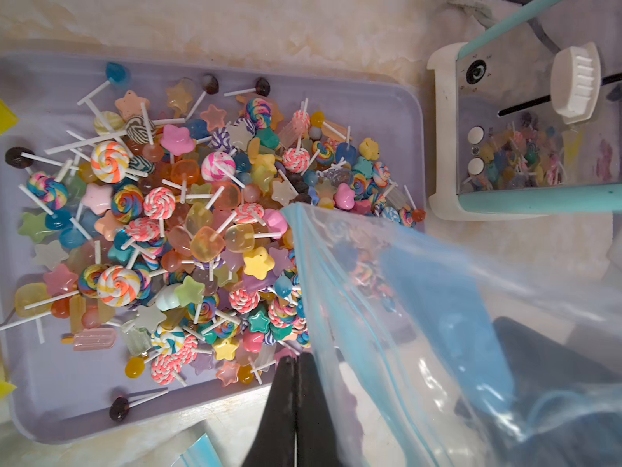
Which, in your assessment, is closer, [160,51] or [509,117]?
[160,51]

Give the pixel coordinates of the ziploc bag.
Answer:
[381, 323]

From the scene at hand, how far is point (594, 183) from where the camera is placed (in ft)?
0.67

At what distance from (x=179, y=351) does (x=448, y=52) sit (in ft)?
1.24

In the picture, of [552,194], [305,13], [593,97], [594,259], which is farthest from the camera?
[594,259]

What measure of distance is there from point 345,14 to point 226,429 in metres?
0.40

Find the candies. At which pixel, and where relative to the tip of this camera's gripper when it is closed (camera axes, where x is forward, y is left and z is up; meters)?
(199, 226), offset (0.091, 0.076, 0.053)

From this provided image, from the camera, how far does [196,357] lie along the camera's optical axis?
0.22m

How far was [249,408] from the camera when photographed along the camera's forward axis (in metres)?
0.25

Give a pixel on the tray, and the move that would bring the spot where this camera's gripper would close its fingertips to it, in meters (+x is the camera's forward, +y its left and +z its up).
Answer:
(49, 388), offset (0.089, 0.191, -0.062)

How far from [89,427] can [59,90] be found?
0.24 m

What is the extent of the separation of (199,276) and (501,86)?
30.2 centimetres

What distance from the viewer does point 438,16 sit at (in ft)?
1.02

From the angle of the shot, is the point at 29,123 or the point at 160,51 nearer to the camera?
the point at 29,123

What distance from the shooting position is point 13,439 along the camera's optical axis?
181 millimetres

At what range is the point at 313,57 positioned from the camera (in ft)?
0.83

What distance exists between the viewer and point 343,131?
10.50 inches

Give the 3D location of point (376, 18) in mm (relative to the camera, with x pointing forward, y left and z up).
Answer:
(278, -69, 214)

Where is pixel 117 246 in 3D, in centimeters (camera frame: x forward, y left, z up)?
(17.8, 14.1, -0.9)

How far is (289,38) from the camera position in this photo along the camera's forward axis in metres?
0.24
